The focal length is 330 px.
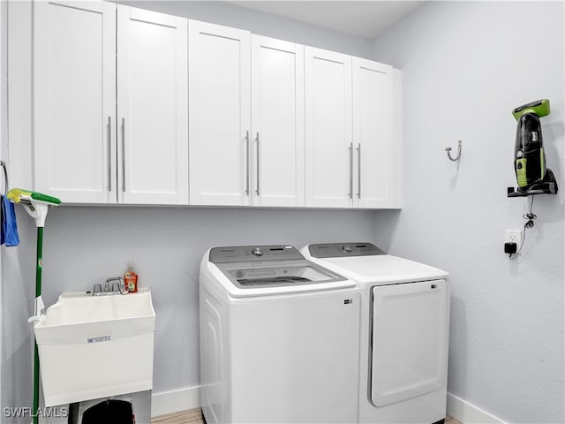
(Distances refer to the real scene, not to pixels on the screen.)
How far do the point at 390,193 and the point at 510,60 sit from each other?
3.41ft

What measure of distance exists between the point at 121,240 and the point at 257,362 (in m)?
1.13

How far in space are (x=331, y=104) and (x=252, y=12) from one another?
904 millimetres

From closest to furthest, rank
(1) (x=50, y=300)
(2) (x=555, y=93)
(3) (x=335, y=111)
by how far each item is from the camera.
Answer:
(2) (x=555, y=93), (1) (x=50, y=300), (3) (x=335, y=111)

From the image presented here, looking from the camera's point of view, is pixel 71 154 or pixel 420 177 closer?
pixel 71 154

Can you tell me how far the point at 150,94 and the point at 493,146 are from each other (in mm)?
1910

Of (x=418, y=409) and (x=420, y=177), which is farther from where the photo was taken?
(x=420, y=177)

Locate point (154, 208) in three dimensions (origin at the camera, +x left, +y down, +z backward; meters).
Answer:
(0.81, -0.02, -2.08)

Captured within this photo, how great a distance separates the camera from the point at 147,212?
2066mm

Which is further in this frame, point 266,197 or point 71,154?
point 266,197

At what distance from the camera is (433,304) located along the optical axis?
1.87m

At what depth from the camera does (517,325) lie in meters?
1.74

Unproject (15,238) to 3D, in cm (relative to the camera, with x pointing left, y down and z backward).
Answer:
(108, 11, -133)

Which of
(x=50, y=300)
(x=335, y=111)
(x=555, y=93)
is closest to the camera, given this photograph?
(x=555, y=93)

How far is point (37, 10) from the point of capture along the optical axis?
1.55 meters

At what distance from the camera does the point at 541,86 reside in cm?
163

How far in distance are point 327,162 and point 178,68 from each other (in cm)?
106

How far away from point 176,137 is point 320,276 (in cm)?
111

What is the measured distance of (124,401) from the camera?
1570mm

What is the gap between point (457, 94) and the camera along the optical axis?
6.73ft

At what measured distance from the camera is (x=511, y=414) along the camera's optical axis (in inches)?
69.8

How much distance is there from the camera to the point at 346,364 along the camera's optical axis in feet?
5.45

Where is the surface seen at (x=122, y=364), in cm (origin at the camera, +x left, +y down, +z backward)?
(73, 69, -150)
